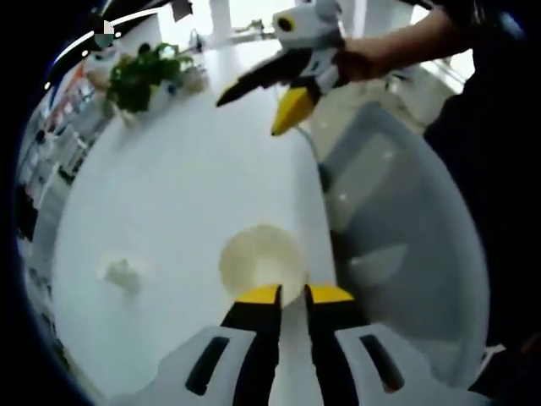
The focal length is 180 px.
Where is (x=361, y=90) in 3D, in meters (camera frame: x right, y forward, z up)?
(1.028, 2.019, 1.686)

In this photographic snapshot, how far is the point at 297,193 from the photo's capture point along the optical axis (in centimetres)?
29.9

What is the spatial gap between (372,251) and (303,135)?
27.2 centimetres

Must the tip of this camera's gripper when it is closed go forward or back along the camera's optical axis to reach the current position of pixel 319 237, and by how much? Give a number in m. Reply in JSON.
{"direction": "forward", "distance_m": 0.138}

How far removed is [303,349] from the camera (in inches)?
7.27

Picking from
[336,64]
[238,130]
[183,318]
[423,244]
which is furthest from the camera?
[238,130]

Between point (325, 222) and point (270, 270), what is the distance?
0.493 ft

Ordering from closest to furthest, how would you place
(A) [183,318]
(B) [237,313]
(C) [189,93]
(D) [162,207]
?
(B) [237,313]
(A) [183,318]
(D) [162,207]
(C) [189,93]

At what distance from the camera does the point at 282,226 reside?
10.67 inches

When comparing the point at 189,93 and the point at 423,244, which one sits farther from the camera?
the point at 189,93

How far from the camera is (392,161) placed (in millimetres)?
218

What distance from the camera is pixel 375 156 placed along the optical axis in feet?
0.796

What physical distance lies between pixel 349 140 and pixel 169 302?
397mm

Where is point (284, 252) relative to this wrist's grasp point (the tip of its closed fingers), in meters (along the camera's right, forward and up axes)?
(-0.002, 0.026, 0.013)

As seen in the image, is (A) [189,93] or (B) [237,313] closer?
(B) [237,313]

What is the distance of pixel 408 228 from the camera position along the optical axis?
201 mm

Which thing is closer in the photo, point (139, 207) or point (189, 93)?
point (139, 207)

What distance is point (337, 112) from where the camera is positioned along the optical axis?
1.691m

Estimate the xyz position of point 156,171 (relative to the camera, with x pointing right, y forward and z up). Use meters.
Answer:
(-0.316, 0.337, 0.088)

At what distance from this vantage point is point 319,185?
0.306 metres

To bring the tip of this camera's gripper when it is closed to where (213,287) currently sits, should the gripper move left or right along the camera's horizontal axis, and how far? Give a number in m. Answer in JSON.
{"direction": "left", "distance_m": 0.107}

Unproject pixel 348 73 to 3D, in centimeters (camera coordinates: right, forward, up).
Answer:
(7.6, 17.3, 17.2)

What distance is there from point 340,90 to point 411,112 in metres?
1.005

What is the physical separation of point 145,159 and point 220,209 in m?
0.317

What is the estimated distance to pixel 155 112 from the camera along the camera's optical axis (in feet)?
1.609

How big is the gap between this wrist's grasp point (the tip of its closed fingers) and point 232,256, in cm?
5.1

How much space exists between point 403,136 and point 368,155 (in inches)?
2.76
